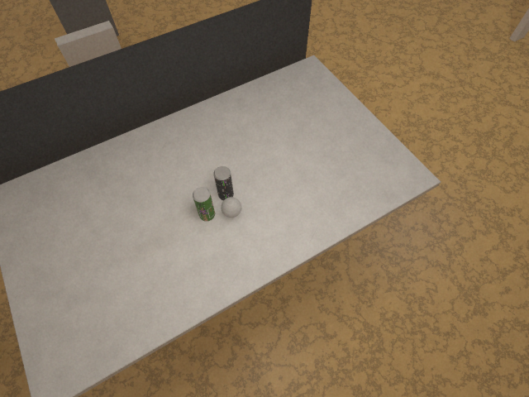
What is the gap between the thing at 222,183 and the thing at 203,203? 0.04 m
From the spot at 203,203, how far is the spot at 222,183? 0.09 m
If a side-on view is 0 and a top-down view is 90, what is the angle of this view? 59°
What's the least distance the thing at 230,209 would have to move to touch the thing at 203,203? 0.02 m
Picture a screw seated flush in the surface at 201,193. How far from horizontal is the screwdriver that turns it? 90°
